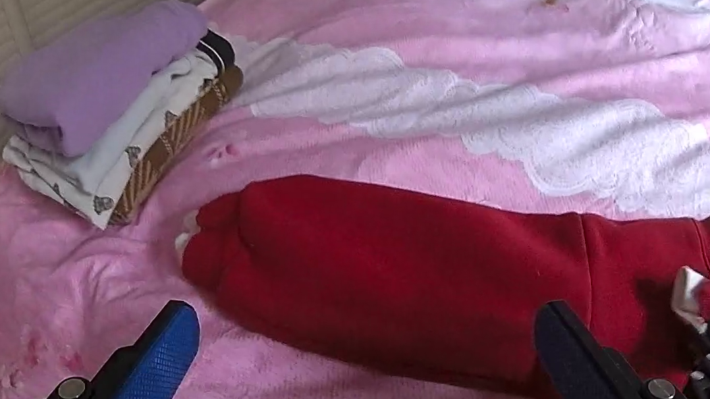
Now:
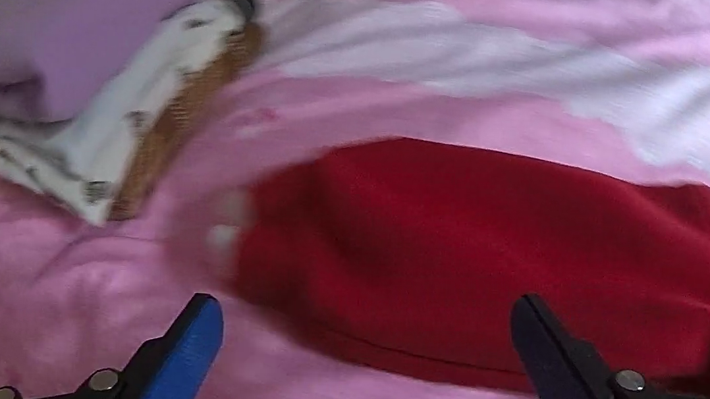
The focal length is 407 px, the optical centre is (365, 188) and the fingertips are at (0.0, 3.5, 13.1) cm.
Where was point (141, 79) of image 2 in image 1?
[136, 122]
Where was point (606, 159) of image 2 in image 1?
[500, 190]
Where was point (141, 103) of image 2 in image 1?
[135, 140]
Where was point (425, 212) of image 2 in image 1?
[310, 232]
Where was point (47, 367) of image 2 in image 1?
[61, 330]
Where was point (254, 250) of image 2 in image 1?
[195, 252]
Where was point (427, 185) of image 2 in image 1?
[317, 211]
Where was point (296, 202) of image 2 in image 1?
[226, 221]
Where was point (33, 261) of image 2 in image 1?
[55, 253]
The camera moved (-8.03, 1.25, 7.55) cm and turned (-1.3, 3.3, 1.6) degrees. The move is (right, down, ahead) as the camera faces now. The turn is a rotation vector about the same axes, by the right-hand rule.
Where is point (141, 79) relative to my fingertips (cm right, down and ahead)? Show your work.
Match in image 1: (136, 122)
Lens distortion: too large to triangulate
Estimated depth ~ 24.1 cm
Right of the camera ~ -15.3 cm
Down from the camera ~ -7.4 cm
Offset = (right, down, depth) - fingertips = (-15.3, -7.4, 24.1) - (0.0, 3.5, 13.1) = (-15.3, -10.9, 11.0) cm
Is that point where the fingertips would close? no
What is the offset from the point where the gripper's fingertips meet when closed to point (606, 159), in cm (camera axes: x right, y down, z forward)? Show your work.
Match in image 1: (500, 190)
Lens distortion: too large to triangulate
Estimated depth ~ 24.9 cm
Right of the camera ~ 17.0 cm
Down from the camera ~ -2.1 cm
Offset = (right, down, depth) - fingertips = (17.0, -2.1, 24.9) - (0.0, 3.5, 13.1) = (17.0, -5.6, 11.8) cm
Is that point where the fingertips would close? no
